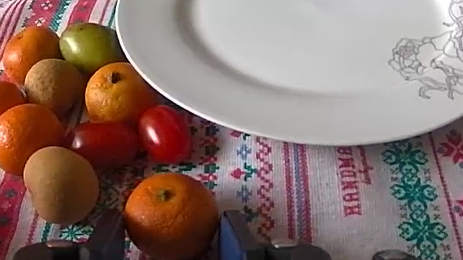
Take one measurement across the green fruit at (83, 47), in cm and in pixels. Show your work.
True size ≈ 2.8 cm
Edges: (63, 57), (116, 34)
Size in the image = sqrt((116 - 63)^2 + (57 - 34)^2) = 58 px
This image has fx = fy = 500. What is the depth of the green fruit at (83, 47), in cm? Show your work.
Depth = focal length * true size / size in the image = 500 * 2.8 / 58 = 24.1 cm
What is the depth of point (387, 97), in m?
0.191
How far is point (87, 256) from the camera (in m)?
0.101
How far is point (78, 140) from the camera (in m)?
0.200
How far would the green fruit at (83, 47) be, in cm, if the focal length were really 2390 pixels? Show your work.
Depth = focal length * true size / size in the image = 2390 * 2.8 / 58 = 115.4 cm
